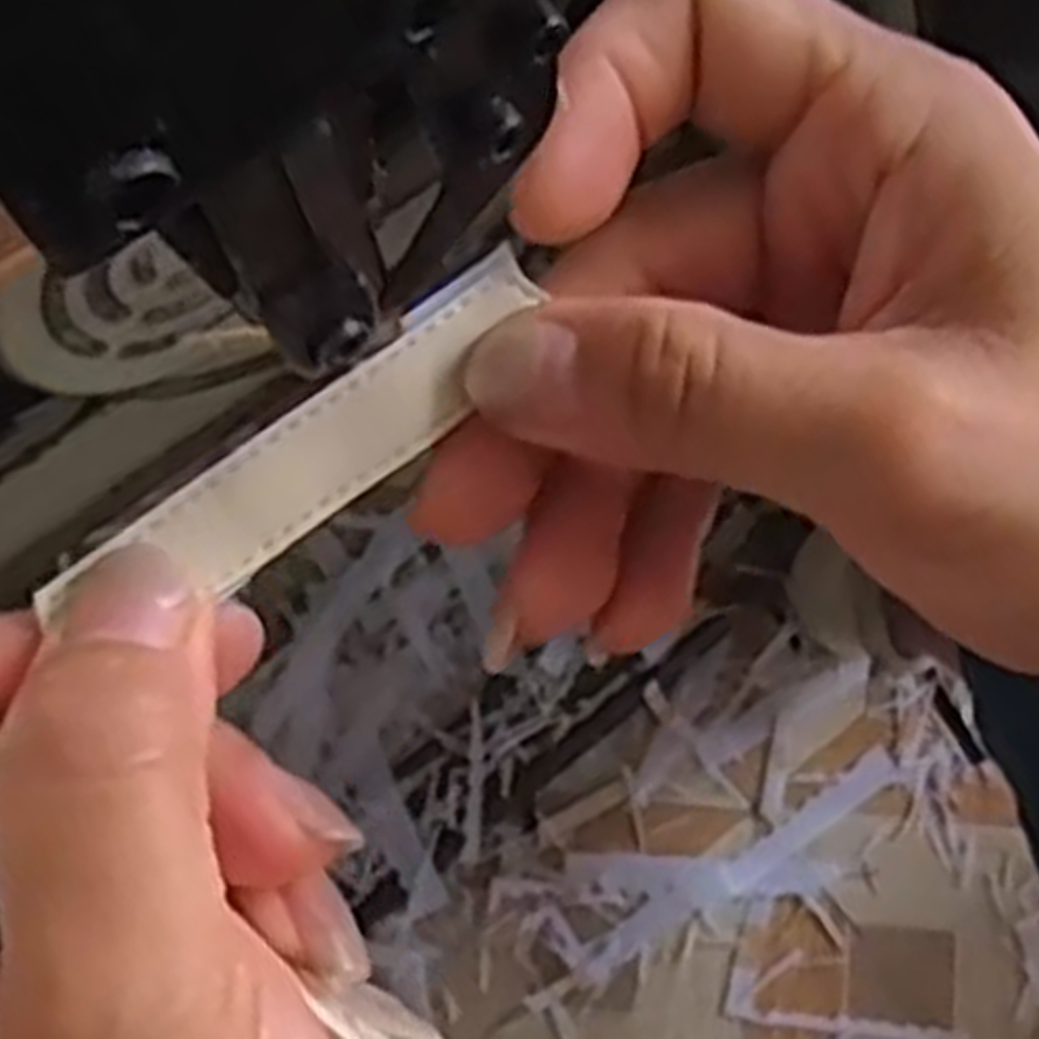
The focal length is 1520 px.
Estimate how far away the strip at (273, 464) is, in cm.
18.9
